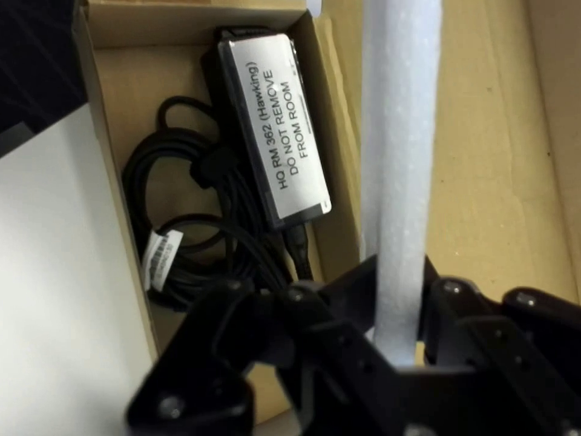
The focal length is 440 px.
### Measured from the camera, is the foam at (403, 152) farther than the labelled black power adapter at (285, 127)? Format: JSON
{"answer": false}

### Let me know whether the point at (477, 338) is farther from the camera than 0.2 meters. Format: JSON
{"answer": false}

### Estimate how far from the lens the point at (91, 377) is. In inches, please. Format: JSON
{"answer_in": 9.1}

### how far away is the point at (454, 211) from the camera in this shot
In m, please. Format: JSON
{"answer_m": 0.267}

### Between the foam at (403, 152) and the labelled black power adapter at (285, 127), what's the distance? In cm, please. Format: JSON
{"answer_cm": 14.0}

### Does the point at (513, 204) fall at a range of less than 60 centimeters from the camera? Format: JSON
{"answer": true}

